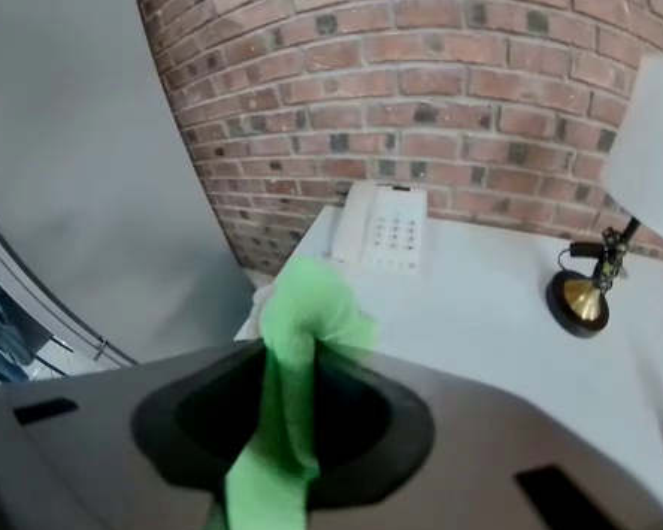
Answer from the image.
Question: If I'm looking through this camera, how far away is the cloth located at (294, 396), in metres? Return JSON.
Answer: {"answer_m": 0.106}

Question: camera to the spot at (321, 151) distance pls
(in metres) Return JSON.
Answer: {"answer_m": 0.469}

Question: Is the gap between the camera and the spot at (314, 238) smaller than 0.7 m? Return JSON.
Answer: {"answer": true}

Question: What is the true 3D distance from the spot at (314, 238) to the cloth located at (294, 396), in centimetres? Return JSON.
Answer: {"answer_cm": 41.5}

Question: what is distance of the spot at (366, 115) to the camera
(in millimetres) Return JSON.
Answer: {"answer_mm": 383}

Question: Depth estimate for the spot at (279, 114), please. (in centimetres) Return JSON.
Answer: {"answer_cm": 42.3}

